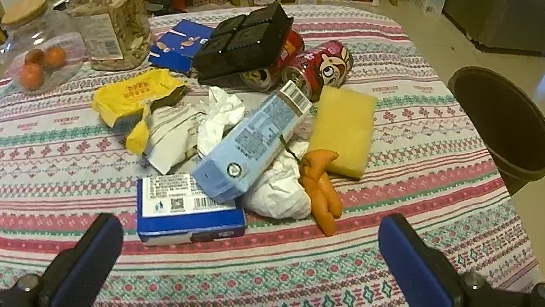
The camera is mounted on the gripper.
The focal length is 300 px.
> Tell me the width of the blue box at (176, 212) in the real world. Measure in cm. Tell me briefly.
The real-world width of the blue box at (176, 212) is close to 6.0 centimeters.
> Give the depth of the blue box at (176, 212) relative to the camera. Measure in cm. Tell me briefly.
The blue box at (176, 212) sits 24.1 centimeters from the camera.
